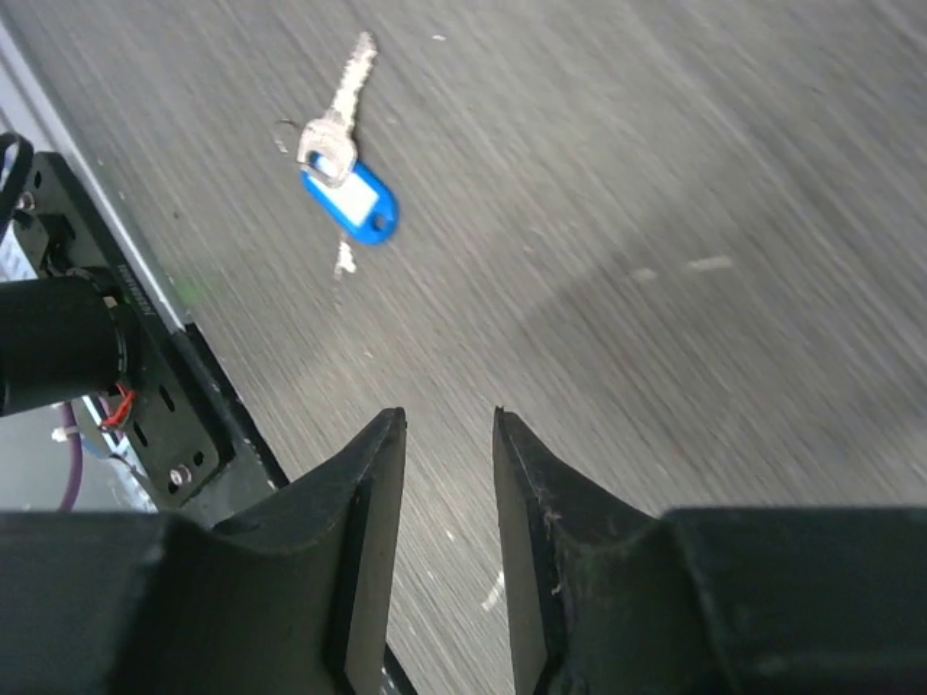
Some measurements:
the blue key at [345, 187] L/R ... left
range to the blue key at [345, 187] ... 20.6 cm
